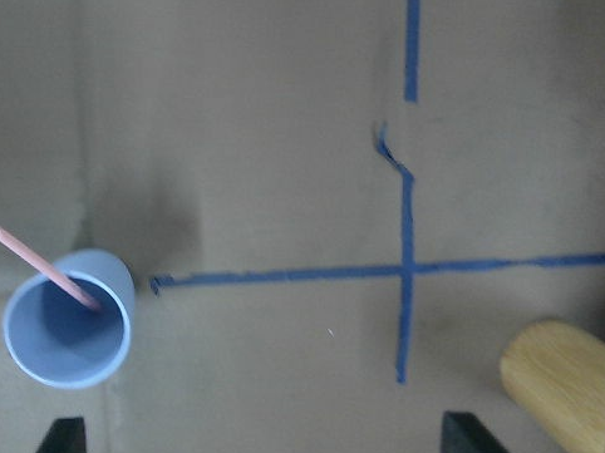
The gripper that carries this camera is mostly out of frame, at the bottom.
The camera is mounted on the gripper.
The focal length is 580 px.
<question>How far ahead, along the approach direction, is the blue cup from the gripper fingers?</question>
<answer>Approx. 25.6 cm.</answer>
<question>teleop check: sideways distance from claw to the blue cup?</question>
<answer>Left 12.1 cm.</answer>
